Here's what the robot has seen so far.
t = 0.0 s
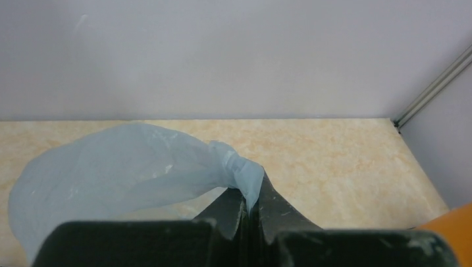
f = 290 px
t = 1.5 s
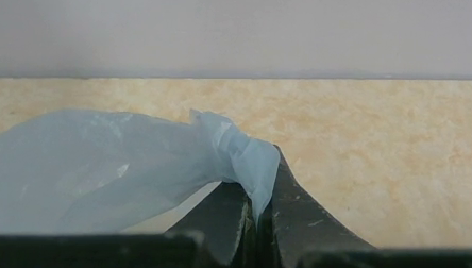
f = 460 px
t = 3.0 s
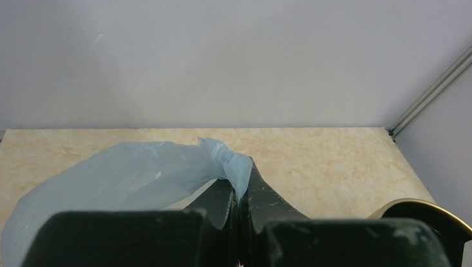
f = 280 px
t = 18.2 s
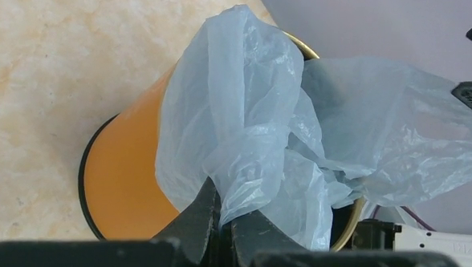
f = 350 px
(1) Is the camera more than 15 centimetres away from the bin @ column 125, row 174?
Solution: yes
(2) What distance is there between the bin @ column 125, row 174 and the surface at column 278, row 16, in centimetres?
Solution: Straight line: 62.1 centimetres.
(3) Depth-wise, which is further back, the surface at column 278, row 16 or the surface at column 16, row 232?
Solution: The surface at column 278, row 16 is the more distant one.
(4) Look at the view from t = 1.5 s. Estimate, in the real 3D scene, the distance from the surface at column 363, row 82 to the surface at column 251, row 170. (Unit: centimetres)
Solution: About 74.9 centimetres apart.
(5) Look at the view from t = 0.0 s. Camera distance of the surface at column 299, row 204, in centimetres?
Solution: Around 65.7 centimetres.
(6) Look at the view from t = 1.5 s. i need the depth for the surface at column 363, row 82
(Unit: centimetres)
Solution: Approximately 82.5 centimetres.
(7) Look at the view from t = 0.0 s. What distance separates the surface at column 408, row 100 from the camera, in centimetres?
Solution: Somewhere near 90.0 centimetres.
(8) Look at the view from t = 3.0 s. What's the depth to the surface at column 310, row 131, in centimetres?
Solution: I'd estimate 86.7 centimetres.
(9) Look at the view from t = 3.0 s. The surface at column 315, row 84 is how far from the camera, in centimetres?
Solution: Estimated at 73.8 centimetres.
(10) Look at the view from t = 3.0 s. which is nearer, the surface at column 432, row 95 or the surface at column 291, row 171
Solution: The surface at column 291, row 171 is in front.
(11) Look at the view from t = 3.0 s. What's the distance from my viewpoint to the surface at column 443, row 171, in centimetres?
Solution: Somewhere near 84.5 centimetres.
